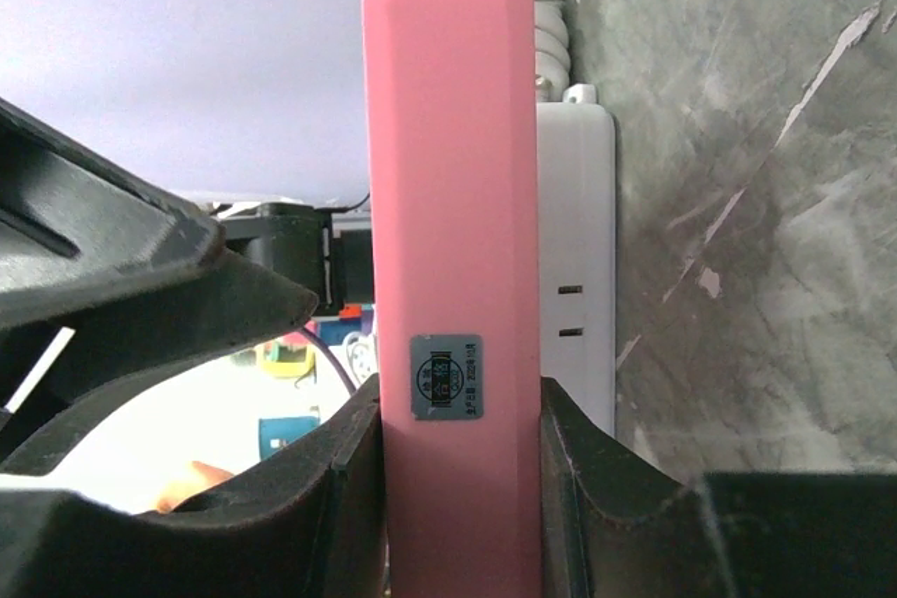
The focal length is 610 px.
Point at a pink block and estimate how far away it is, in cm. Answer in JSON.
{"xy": [449, 27], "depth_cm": 10.3}
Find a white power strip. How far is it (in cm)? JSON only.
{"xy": [578, 136], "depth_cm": 17.7}
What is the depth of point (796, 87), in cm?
11.4
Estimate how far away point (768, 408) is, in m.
0.127
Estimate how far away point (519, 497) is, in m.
0.114
